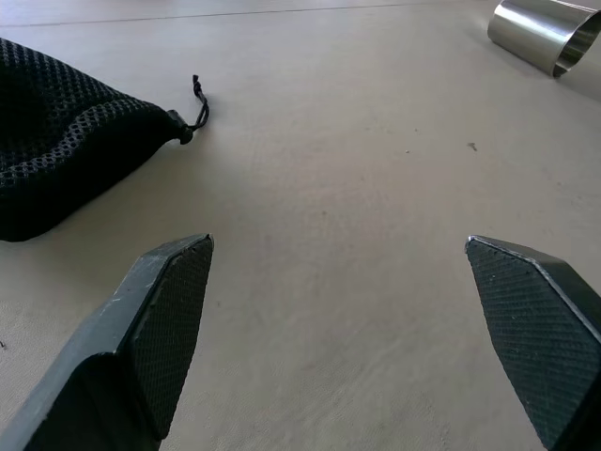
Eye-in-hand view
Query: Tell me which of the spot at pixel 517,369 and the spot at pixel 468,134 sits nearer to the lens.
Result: The spot at pixel 517,369.
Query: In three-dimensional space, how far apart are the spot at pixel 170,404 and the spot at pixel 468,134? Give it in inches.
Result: 9.2 inches.
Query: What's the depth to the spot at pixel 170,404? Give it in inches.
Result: 2.8 inches.
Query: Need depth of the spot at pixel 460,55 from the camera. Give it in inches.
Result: 12.5 inches.
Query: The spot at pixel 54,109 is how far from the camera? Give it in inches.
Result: 6.1 inches.
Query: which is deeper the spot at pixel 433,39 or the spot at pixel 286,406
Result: The spot at pixel 433,39.
